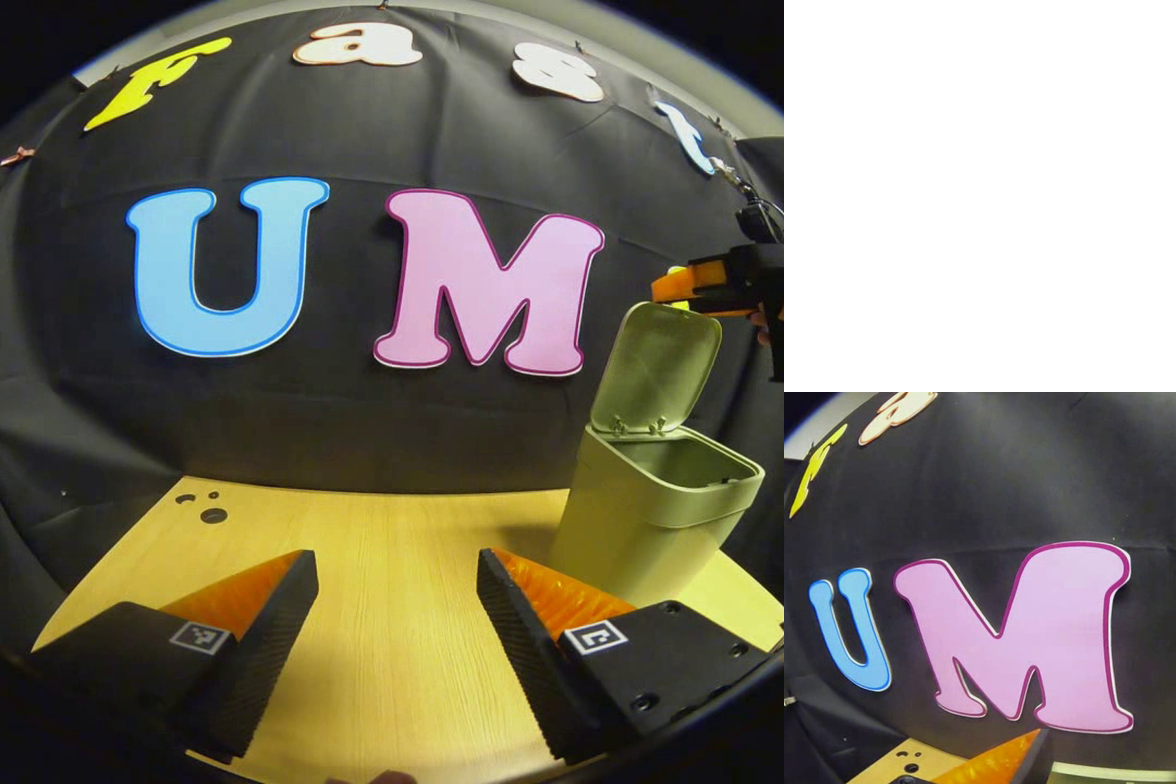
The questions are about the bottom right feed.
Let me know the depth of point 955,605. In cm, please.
36.9 cm

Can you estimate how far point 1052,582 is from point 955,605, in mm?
144 mm

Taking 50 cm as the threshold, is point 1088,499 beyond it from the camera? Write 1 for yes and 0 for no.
0

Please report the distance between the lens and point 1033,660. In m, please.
0.324 m

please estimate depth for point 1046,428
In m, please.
0.267 m

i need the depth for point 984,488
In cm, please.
31.9 cm

